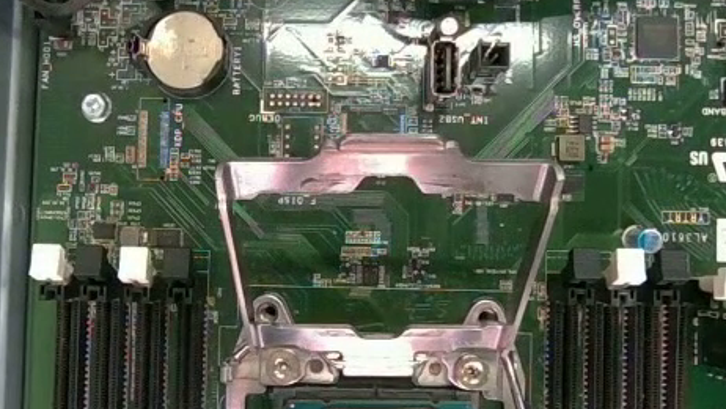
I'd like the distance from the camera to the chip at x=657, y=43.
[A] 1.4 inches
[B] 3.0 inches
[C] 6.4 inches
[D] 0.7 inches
[C]
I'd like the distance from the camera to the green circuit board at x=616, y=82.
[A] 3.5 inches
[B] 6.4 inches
[B]
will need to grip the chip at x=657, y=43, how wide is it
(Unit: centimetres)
1.1 centimetres.
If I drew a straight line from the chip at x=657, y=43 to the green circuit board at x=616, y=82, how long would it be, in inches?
0.6 inches.
